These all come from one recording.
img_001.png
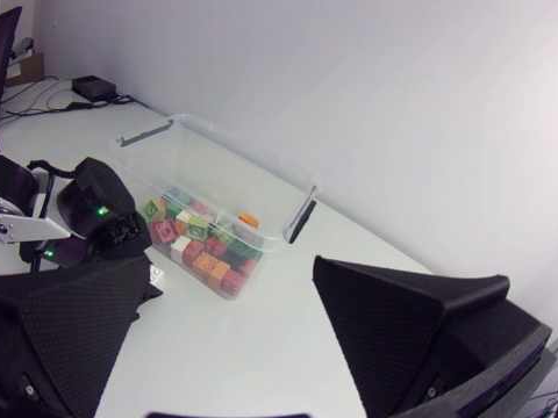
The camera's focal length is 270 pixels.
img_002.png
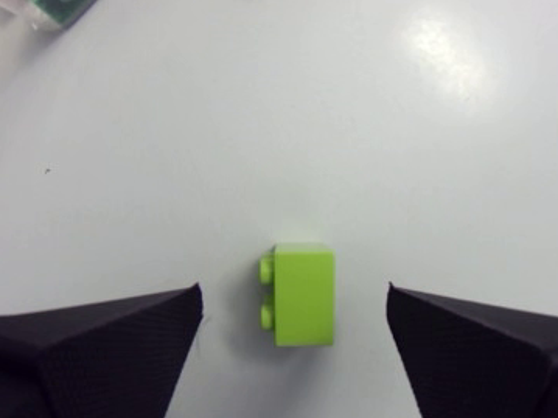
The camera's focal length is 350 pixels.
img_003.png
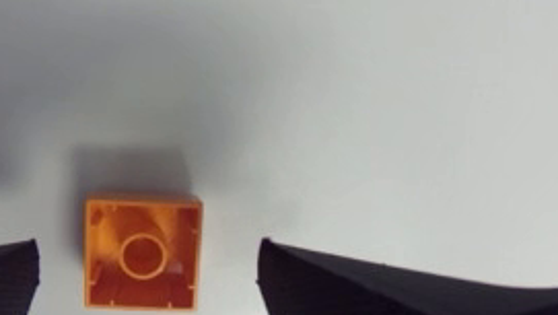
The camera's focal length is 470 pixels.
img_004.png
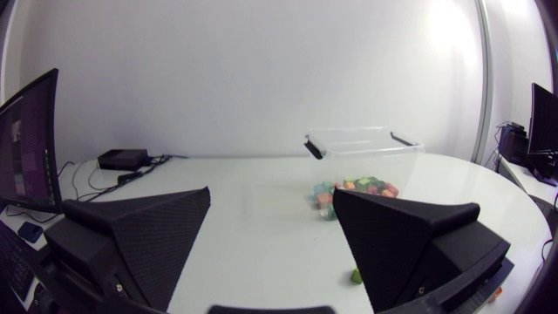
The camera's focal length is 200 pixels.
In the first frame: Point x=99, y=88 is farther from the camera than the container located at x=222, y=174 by 308 millimetres.
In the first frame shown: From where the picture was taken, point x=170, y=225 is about 352 millimetres away.
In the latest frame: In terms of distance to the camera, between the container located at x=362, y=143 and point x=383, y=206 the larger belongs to the container located at x=362, y=143.
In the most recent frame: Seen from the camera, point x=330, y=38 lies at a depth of 671 millimetres.
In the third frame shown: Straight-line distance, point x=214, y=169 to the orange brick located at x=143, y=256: 37 millimetres.
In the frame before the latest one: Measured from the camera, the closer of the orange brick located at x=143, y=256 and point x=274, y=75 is the orange brick located at x=143, y=256.
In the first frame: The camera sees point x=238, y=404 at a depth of 267 millimetres.
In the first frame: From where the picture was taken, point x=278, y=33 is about 534 millimetres away.
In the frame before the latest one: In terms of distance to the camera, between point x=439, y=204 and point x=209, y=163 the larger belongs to point x=439, y=204.
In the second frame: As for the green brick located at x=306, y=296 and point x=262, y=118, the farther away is point x=262, y=118.
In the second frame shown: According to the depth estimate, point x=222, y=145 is 140 millimetres from the camera.
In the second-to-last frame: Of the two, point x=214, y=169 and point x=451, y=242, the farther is point x=451, y=242.
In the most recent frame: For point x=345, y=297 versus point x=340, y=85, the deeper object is point x=340, y=85.
